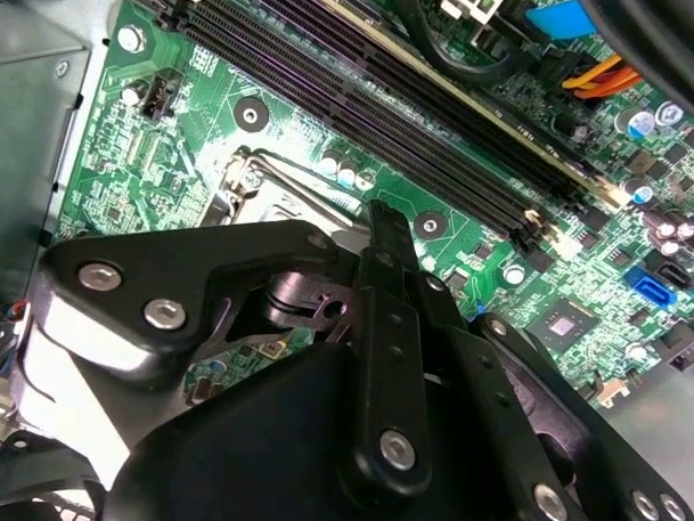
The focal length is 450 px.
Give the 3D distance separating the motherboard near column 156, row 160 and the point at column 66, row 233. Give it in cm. 5.4 cm.
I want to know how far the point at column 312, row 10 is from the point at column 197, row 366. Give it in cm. 16.1 cm.
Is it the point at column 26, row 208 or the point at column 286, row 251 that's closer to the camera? The point at column 286, row 251.
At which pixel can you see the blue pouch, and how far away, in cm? No blue pouch in this image.
